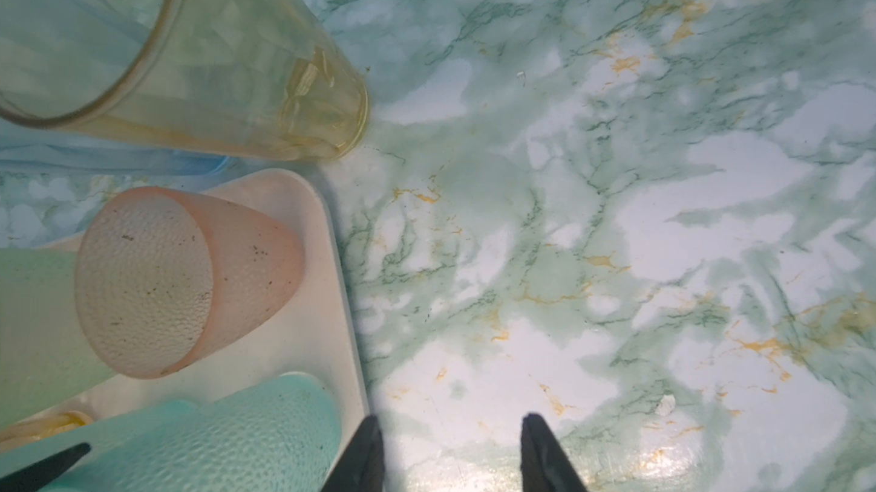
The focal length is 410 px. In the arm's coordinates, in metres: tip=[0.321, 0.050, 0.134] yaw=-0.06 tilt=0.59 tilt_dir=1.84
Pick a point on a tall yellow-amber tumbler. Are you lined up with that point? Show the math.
Tall yellow-amber tumbler: at (60, 17)
Where the gripper would land: (495, 328)
Gap right in the image ≈ -0.136 m
Gap up in the image ≈ 0.115 m
Image right, in the arm's axes = (cos(yaw), sin(yaw)) = (cos(-0.06), sin(-0.06)) = (0.998, -0.060)
Image up, in the arm's axes = (-sin(yaw), cos(yaw)) = (0.060, 0.998)
Move = gap right × image right + gap up × image up = -0.136 × (0.998, -0.060) + 0.115 × (0.060, 0.998) = (-0.129, 0.123) m
Target = tip + move = (0.321, 0.050) + (-0.129, 0.123) = (0.192, 0.173) m
Length of the move = √((-0.129)² + 0.123²) = 0.178 m
Lined up (within 0.02 m)? 0.178 ≥ 0.02, so no
